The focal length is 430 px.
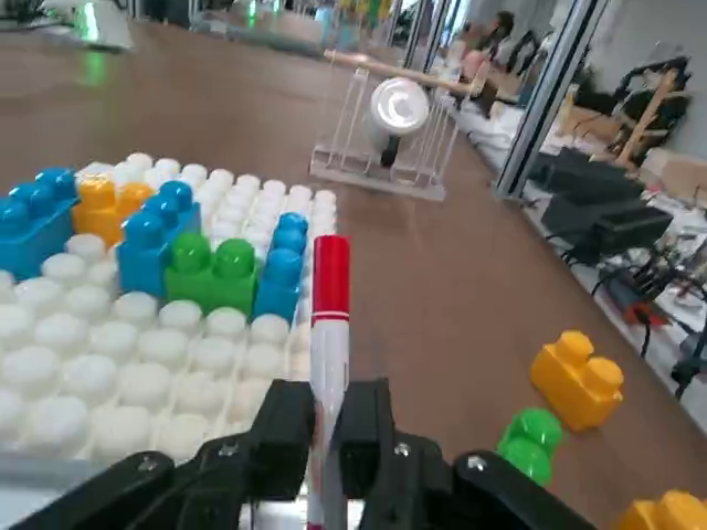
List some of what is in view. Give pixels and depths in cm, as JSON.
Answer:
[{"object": "pen", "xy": [328, 331], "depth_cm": 13.4}]

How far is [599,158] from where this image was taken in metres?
1.34

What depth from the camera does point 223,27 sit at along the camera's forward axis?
220.9cm

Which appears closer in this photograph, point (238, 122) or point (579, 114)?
point (238, 122)

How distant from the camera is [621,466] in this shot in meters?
0.32

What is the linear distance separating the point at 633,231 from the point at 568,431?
0.47 meters

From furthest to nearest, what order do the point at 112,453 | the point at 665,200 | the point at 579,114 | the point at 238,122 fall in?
the point at 579,114, the point at 665,200, the point at 238,122, the point at 112,453

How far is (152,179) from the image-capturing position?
46.3 centimetres

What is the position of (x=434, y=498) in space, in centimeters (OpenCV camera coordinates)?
(1.7, 5.1, 9.5)

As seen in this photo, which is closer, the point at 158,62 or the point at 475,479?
the point at 475,479

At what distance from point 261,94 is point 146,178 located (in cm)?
67.2

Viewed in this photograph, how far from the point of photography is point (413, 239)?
0.57m

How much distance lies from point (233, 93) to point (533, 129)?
66.9cm

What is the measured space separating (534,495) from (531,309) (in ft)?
1.42

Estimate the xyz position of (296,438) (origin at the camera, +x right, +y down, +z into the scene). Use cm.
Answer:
(-1.5, 4.3, 10.8)

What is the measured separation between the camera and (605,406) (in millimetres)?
332

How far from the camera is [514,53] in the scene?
2576mm

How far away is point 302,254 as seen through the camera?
342mm
